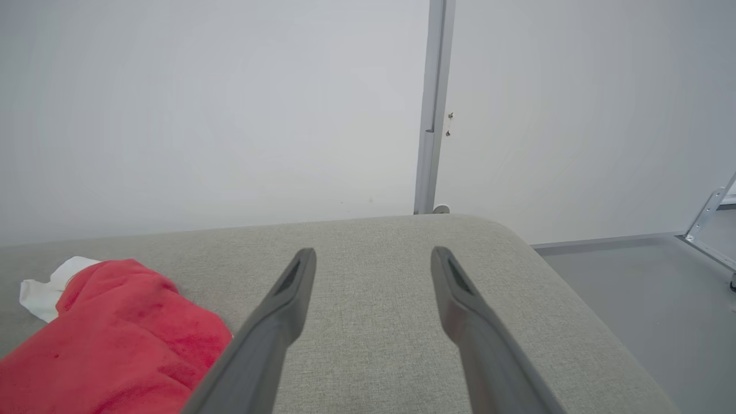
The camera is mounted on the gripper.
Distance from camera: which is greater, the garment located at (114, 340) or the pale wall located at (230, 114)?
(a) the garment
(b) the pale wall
b
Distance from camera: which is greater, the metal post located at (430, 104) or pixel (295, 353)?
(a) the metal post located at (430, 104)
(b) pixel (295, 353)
a
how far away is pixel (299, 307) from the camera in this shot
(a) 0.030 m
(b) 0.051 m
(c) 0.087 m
c
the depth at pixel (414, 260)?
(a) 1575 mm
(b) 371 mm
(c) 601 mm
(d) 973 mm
b
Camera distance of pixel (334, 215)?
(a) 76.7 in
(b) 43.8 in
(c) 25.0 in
c
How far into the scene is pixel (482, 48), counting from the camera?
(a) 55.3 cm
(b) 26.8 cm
a
